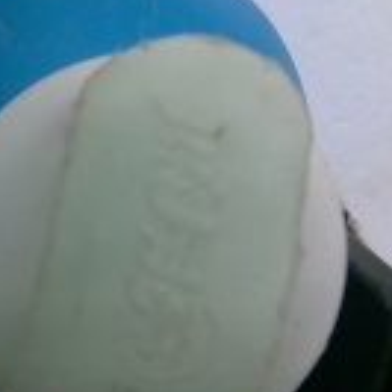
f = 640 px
distance camera the point at (384,346)
A) 0.057 m
B) 0.039 m
C) 0.085 m

C) 0.085 m

How far from the camera would you say the point at (219,379) is?
A) 0.139 m
B) 0.069 m

B) 0.069 m

What is the distance between the camera and the bottle located at (113,255)?
A) 0.018 m
B) 0.034 m
C) 0.064 m
D) 0.120 m

C) 0.064 m

From this vantage point, how far off is the point at (234,228)?
A) 0.066 m
B) 0.034 m

A) 0.066 m

Using depth, how far is the point at (45,7) from the bottle located at (113,255)?
A) 0.171 m
B) 0.037 m
C) 0.061 m
D) 0.102 m

B) 0.037 m

